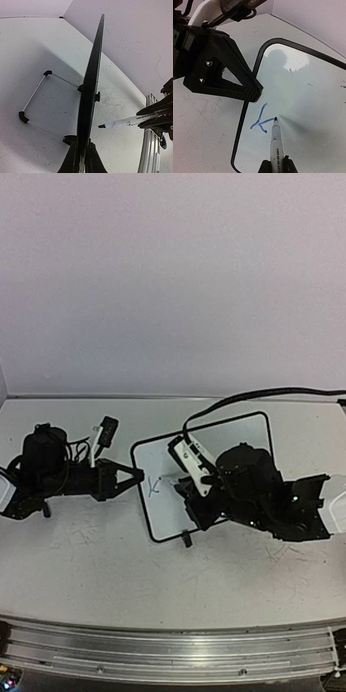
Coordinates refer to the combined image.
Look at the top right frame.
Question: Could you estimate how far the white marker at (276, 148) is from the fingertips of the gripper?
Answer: 1.4 centimetres

